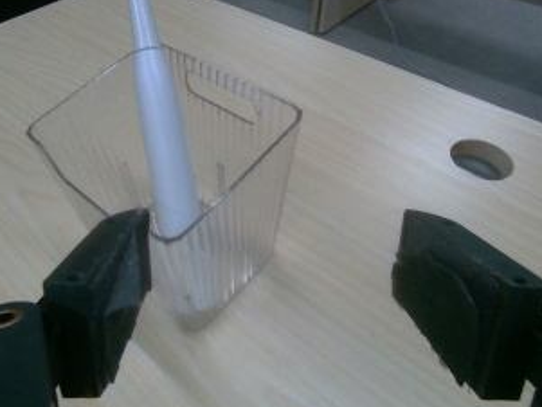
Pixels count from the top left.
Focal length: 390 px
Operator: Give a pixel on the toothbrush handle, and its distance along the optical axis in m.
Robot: x=162, y=144, 0.20 m
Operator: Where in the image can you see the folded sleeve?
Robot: This image doesn't seem to have a folded sleeve in it.
